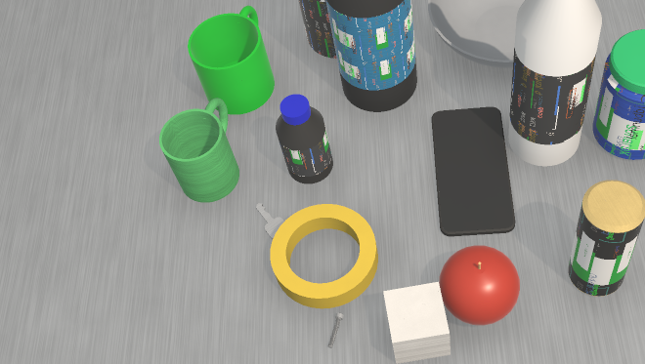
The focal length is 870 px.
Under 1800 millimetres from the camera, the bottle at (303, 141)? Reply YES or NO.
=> YES.
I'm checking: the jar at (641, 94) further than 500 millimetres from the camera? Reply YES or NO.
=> YES.
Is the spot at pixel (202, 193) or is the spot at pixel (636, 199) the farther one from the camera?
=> The spot at pixel (202, 193).
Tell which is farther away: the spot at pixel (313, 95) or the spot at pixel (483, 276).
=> The spot at pixel (313, 95).
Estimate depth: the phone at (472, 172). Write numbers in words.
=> Nine hundred twenty-two millimetres.
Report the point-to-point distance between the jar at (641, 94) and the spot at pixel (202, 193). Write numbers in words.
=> Four hundred sixty-two millimetres.
